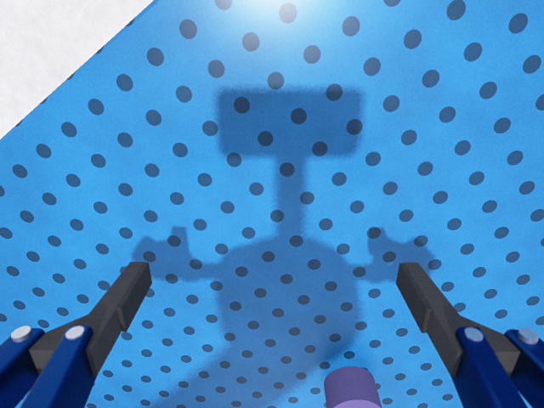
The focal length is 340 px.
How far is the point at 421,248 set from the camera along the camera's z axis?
0.188m

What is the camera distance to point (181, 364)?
0.768 ft

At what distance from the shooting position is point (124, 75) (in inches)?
5.98

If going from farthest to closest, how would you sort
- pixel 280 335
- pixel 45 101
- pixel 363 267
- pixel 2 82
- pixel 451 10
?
1. pixel 2 82
2. pixel 280 335
3. pixel 363 267
4. pixel 45 101
5. pixel 451 10

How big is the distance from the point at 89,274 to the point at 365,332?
0.175 meters

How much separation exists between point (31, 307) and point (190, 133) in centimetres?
16.0

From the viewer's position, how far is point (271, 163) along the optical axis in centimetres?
16.9

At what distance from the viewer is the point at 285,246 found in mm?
190

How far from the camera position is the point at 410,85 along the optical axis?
5.94 inches

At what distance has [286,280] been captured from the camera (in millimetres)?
200

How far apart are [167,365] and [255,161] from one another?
163 mm

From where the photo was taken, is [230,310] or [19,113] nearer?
[230,310]

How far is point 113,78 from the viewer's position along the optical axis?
6.01 inches

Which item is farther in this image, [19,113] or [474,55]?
[19,113]

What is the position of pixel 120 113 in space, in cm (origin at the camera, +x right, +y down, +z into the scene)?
(-7.2, -4.3, 15.9)

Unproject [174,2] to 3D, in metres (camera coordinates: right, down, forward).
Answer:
(-0.040, -0.083, 0.139)

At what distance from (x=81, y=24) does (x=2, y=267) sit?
3.446 ft

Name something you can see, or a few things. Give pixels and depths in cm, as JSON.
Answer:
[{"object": "cylinder", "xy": [351, 388], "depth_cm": 21.6}]
